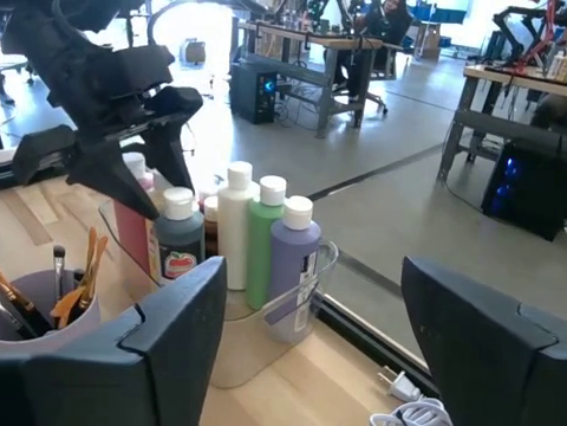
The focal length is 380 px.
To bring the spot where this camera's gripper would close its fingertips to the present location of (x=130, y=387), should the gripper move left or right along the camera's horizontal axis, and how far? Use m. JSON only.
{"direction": "left", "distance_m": 0.033}

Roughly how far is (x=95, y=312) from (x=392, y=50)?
12.491ft

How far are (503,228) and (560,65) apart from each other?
1.02 meters

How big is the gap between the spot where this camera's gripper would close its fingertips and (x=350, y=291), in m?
1.74

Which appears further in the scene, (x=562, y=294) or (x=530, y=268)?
(x=530, y=268)

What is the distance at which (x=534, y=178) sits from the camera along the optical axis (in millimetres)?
2305

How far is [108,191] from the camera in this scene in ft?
1.08

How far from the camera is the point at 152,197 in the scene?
40.1cm

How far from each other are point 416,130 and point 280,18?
1742mm

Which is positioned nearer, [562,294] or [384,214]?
[562,294]

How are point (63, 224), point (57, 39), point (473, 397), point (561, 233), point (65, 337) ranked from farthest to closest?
1. point (561, 233)
2. point (63, 224)
3. point (57, 39)
4. point (65, 337)
5. point (473, 397)

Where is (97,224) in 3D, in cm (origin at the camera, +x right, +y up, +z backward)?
(-28.9, -1.7, -59.7)

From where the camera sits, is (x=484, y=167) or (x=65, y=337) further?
(x=484, y=167)

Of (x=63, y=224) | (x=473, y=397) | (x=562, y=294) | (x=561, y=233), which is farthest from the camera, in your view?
(x=561, y=233)

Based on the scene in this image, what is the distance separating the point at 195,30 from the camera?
483.7 cm

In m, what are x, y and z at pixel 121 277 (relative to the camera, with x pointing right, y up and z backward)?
(-0.210, -0.083, -0.498)

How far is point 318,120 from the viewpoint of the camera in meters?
3.49

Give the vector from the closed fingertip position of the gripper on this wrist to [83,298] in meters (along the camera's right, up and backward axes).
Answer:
(-0.161, -0.046, -0.178)

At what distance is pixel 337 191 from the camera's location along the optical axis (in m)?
2.63

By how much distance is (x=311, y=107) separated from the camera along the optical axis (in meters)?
3.57

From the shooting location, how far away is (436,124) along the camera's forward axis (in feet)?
13.63

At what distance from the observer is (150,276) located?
1.446 ft

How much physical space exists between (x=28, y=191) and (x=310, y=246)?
55.6cm

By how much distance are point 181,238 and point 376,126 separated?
3852 millimetres

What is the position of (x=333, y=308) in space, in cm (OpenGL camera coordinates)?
(6.1, -11.6, -46.9)

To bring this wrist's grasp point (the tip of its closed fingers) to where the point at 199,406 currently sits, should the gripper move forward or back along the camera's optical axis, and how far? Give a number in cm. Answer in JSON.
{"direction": "back", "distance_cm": 2.5}

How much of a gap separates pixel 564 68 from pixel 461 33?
114.32 inches
